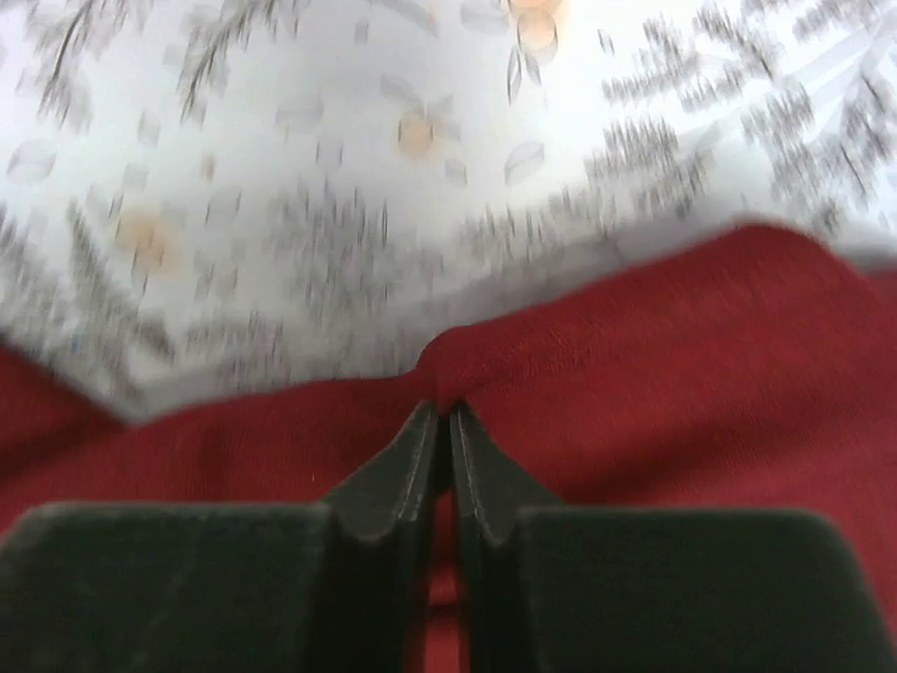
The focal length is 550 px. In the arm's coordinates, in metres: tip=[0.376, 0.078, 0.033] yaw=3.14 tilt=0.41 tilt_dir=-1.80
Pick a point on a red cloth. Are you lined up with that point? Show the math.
Red cloth: at (718, 375)
Where the gripper would land: (443, 408)
Gap right in the picture ≈ 0.078 m
Gap up in the picture ≈ 0.005 m
Picture right, in the arm's axes = (cos(yaw), sin(yaw)) = (cos(3.14), sin(3.14)) = (-1.000, 0.002)
Picture up, in the arm's axes = (-sin(yaw), cos(yaw)) = (-0.002, -1.000)
Move = gap right × picture right + gap up × picture up = 0.078 × (-1.000, 0.002) + 0.005 × (-0.002, -1.000) = (-0.078, -0.005) m
New position = tip + move = (0.376, 0.078) + (-0.078, -0.005) = (0.298, 0.073) m
Length of the move = √((-0.078)² + (-0.005)²) = 0.078 m
Lined up (within 0.02 m)? 0.078 ≥ 0.02, so no
